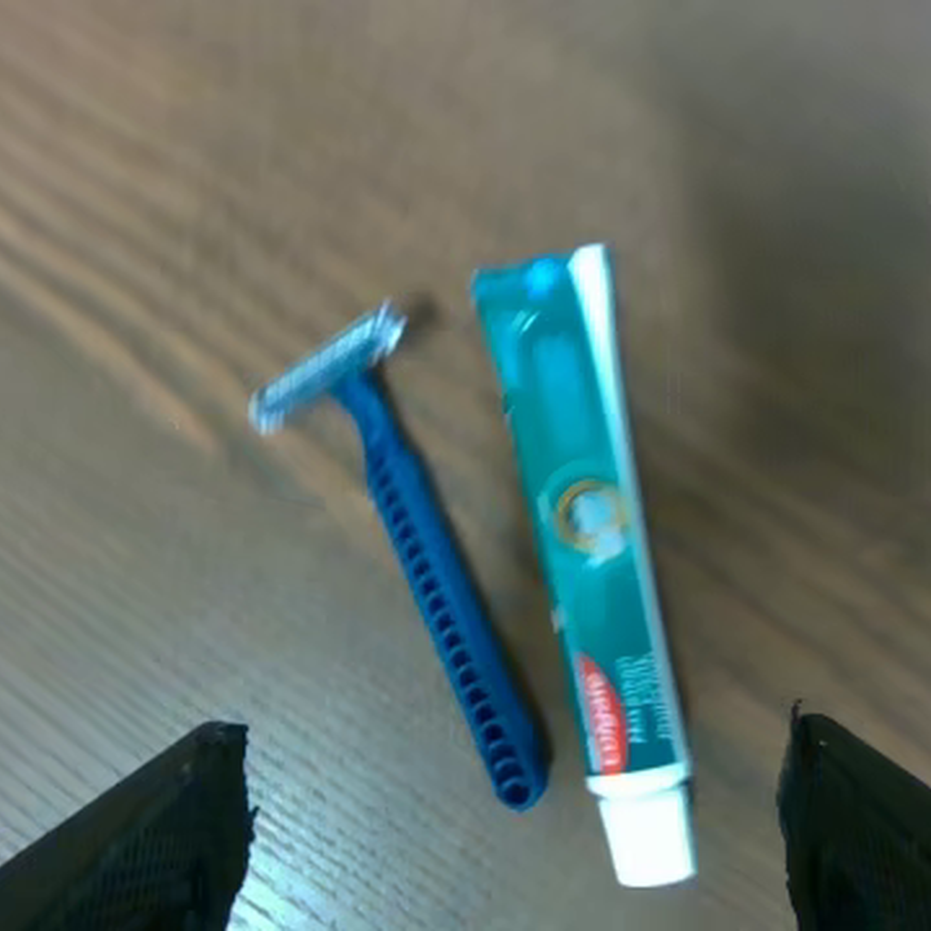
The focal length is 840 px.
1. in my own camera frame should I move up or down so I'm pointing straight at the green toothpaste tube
up
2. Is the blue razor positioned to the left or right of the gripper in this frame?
left
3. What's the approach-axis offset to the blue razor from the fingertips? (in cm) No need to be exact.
12 cm
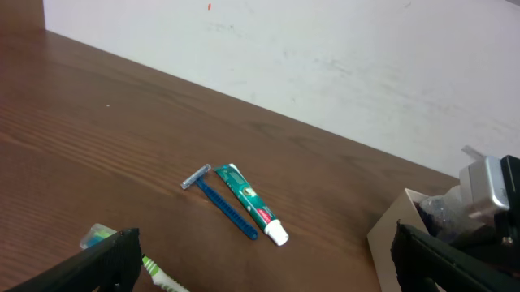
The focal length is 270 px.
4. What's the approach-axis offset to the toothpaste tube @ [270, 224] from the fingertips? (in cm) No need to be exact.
16 cm
